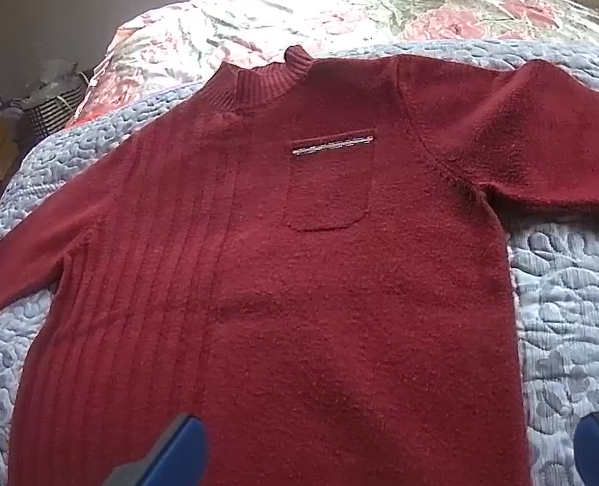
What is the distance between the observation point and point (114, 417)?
342mm

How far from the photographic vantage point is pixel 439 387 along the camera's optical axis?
0.943 feet

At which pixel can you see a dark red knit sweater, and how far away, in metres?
[288, 342], 0.339 metres

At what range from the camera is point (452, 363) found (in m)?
0.29

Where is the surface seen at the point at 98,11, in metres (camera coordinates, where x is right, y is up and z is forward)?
(-1.032, 1.139, 1.814)

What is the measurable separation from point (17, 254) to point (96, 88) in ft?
2.90

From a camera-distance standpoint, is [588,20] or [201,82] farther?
[588,20]

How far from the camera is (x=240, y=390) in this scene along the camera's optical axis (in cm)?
32.6

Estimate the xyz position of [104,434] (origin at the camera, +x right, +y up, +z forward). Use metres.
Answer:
(-0.177, -0.156, 0.335)

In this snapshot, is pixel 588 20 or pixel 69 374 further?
pixel 588 20

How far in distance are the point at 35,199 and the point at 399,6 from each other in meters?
0.95

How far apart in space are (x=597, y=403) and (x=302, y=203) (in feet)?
1.01

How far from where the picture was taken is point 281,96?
0.48 metres

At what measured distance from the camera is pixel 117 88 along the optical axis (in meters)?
1.12

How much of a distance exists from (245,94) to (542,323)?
1.292 feet

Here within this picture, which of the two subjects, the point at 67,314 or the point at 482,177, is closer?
the point at 482,177

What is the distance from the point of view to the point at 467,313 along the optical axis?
1.020 ft

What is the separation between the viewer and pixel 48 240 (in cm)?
50.0
